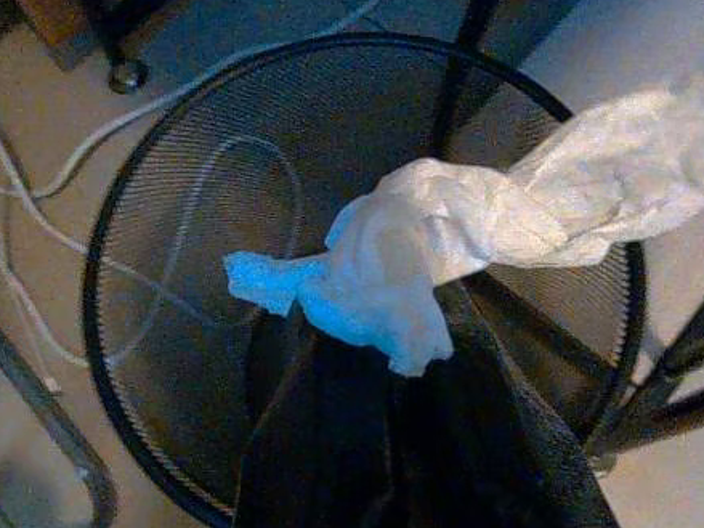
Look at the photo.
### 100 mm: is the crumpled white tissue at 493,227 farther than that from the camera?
No.

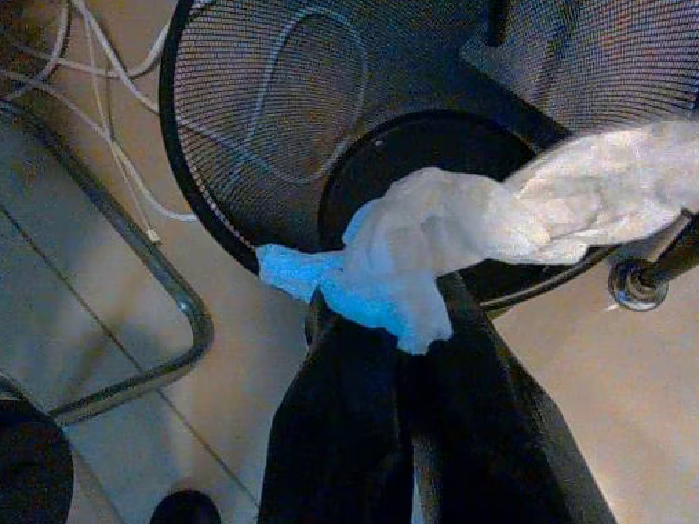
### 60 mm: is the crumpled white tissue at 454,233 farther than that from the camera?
Yes.

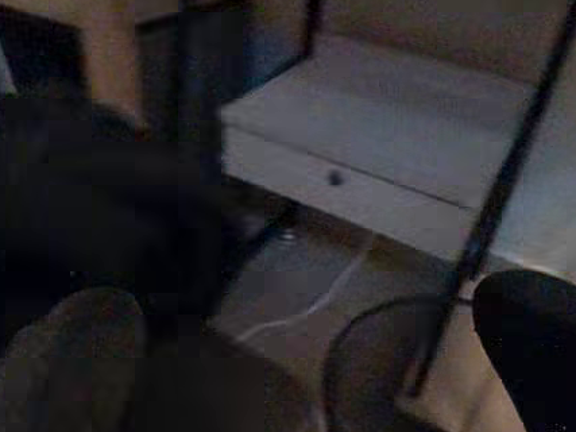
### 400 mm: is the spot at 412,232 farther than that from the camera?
Yes.

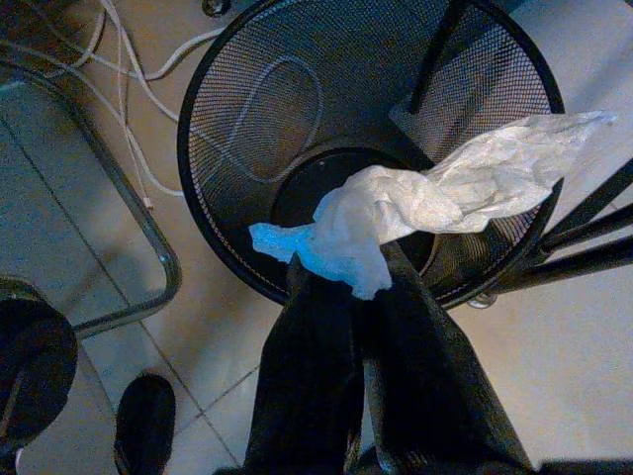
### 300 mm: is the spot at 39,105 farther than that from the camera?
Yes.

